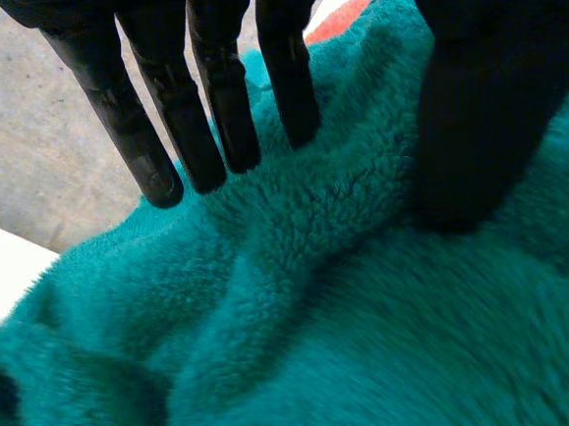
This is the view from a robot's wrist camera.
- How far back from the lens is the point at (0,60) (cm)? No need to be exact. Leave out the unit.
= 42
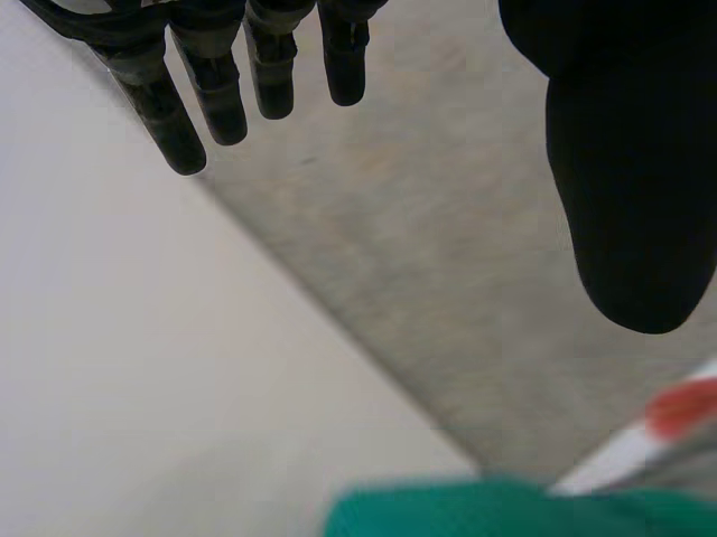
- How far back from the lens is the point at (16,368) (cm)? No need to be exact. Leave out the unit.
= 39
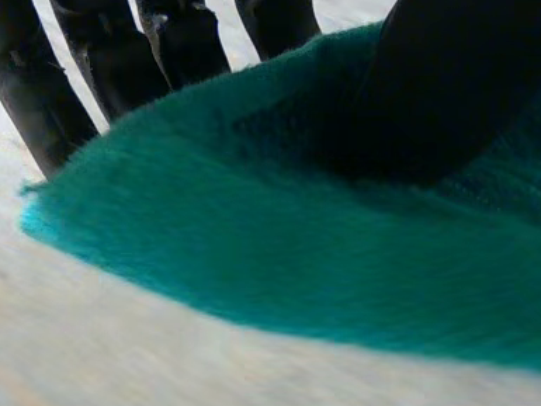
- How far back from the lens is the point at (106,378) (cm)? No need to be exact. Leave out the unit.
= 58
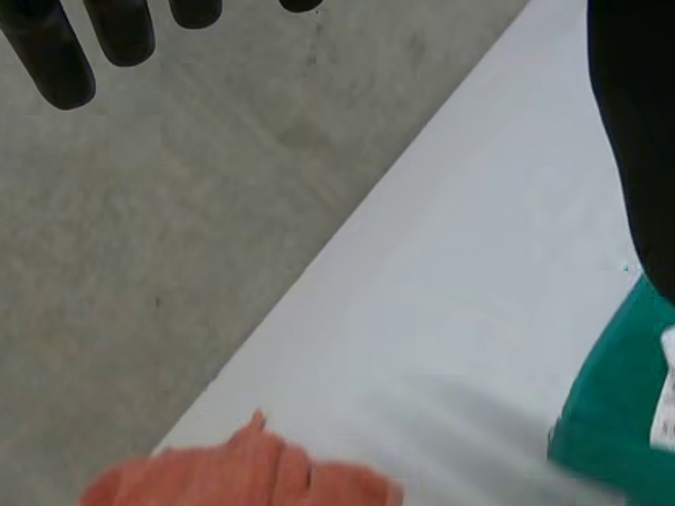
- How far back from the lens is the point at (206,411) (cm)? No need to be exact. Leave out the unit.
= 64
